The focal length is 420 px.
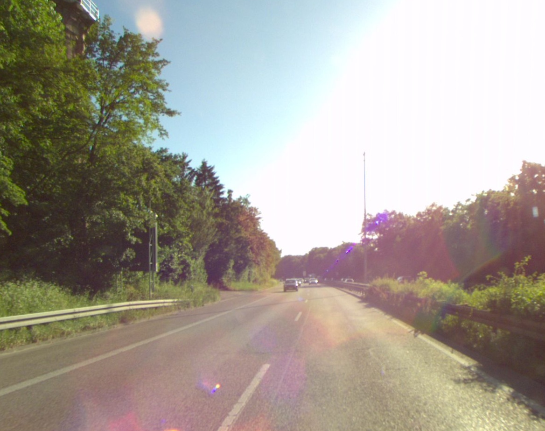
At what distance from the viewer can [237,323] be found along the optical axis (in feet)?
52.4

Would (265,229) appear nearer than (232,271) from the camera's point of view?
No

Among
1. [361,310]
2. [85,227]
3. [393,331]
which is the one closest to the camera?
[393,331]

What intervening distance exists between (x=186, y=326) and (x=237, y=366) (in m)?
8.37

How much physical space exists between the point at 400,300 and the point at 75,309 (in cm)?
1337

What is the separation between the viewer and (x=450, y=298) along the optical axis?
13.9 m

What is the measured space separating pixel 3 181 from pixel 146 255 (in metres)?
10.4

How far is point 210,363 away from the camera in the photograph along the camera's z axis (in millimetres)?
8537

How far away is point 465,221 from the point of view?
2208 inches

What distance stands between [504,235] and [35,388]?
45.4 metres

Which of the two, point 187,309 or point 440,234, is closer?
point 187,309

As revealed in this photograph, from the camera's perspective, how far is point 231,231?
5400 cm

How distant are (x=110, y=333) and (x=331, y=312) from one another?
9.57m

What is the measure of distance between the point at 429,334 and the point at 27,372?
934cm

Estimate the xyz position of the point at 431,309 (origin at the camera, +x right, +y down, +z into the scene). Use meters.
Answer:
(4.84, 2.81, 12.08)

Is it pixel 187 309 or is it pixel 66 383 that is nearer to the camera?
pixel 66 383

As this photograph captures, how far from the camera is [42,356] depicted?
10743mm

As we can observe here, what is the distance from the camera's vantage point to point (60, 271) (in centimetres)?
2108

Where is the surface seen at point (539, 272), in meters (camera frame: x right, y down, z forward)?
(24.60, 5.07, 36.08)

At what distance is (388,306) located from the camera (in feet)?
63.5

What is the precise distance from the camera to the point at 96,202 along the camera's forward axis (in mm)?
22359

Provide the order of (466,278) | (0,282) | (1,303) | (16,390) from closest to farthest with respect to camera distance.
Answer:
1. (16,390)
2. (1,303)
3. (0,282)
4. (466,278)

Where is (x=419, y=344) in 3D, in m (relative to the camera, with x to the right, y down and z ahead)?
(3.53, 3.07, 9.44)
